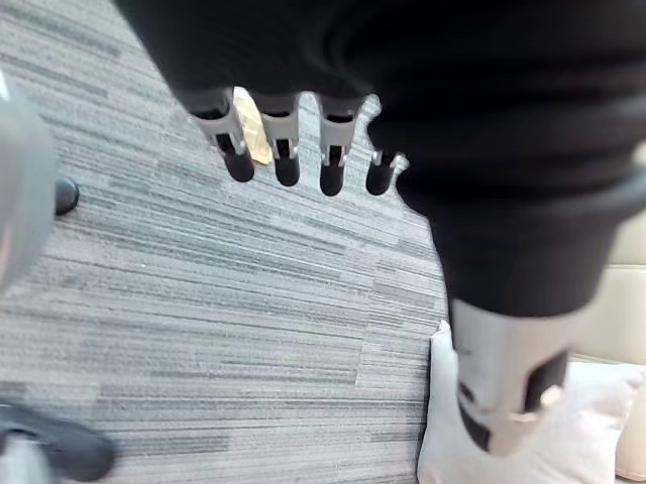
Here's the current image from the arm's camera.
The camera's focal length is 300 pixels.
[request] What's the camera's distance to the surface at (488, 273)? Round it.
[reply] 0.07 metres, roughly.
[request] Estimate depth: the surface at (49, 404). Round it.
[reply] Roughly 0.43 metres.
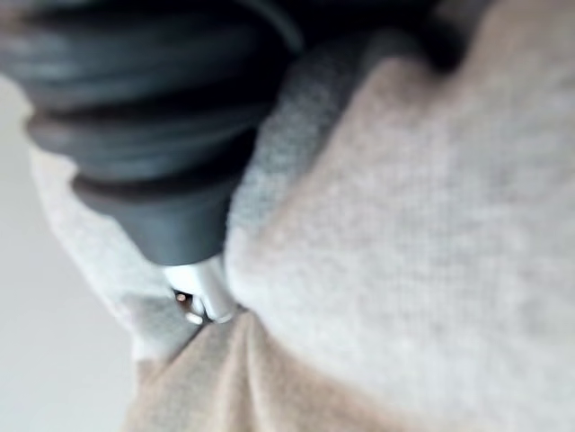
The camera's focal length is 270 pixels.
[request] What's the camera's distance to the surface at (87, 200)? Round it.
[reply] 0.06 metres, roughly.
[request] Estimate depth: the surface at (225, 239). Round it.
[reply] Roughly 0.07 metres.
